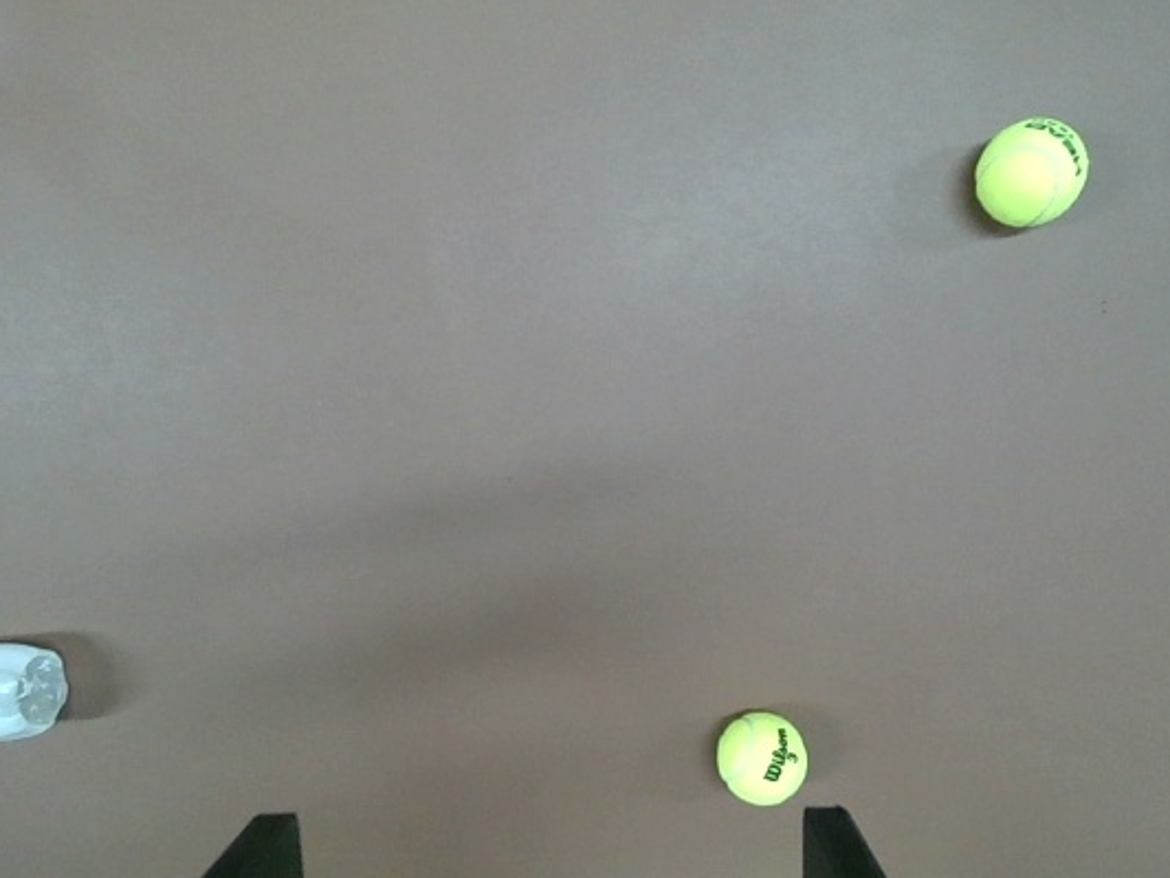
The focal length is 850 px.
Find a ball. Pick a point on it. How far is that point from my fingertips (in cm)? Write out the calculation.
Where the fingertips would meet: pixel (553, 821), depth ~ 16.4 cm
Ball: pixel (1032, 168), depth ~ 54.0 cm
Forward = object depth - fingertip depth = 54.0 - 16.4 = 37.6 cm
Right of the fingertips ~ 28.1 cm
Down from the fingertips ~ -27.9 cm
Total distance = sqrt(forward**2 + right**2 + down**2) = sqrt(37.6**2 + 28.1**2 + (-27.9)**2) = 54.6 cm
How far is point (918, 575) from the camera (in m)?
0.655
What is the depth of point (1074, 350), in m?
0.616
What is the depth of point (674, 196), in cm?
60.4
